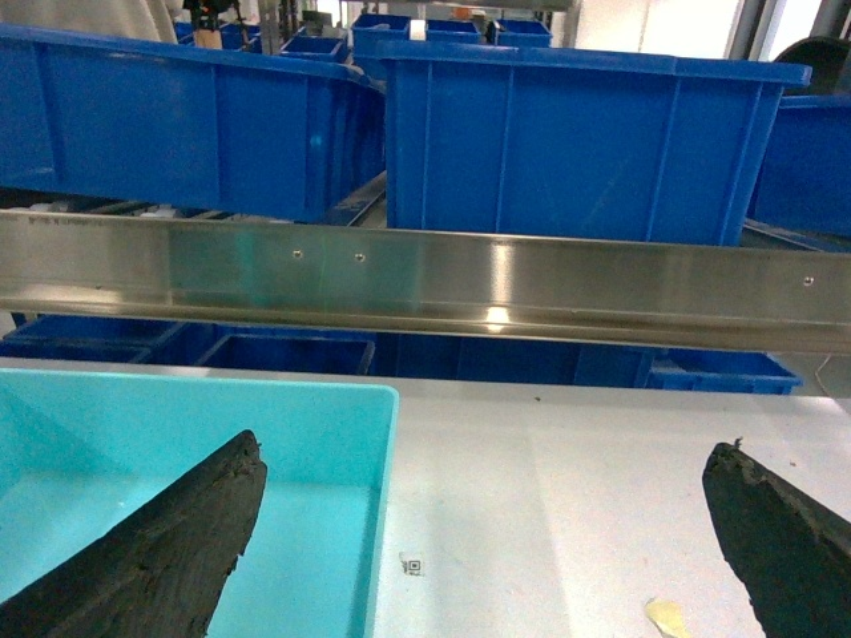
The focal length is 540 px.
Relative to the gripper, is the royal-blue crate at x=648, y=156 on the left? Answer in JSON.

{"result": false}

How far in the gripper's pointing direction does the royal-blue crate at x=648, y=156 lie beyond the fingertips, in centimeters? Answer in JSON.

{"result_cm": 38.3}

